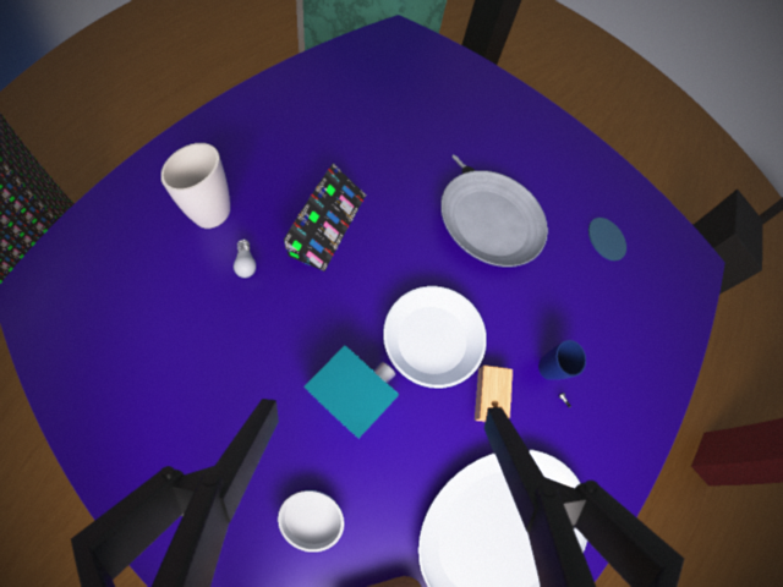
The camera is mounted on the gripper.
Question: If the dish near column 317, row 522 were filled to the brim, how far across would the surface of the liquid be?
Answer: 2.7 inches

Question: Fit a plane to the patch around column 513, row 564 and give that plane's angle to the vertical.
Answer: 90 deg

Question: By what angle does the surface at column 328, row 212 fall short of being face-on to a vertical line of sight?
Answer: 40 deg

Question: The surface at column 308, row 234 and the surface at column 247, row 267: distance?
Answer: 3.6 inches

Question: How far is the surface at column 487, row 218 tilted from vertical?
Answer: 90 deg

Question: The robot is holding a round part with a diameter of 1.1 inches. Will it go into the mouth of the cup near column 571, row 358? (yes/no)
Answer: Yes

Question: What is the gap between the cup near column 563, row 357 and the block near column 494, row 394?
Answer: 1.9 inches

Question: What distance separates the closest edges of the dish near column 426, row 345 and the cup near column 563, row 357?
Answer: 3.4 inches

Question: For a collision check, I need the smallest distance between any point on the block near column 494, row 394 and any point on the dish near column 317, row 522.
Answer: 7.7 inches

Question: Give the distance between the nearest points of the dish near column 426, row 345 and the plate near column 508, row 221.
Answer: 2.5 inches

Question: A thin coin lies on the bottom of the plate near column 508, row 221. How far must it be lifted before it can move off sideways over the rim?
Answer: 0.8 inches

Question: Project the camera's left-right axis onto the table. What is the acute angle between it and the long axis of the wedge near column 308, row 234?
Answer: 68 deg

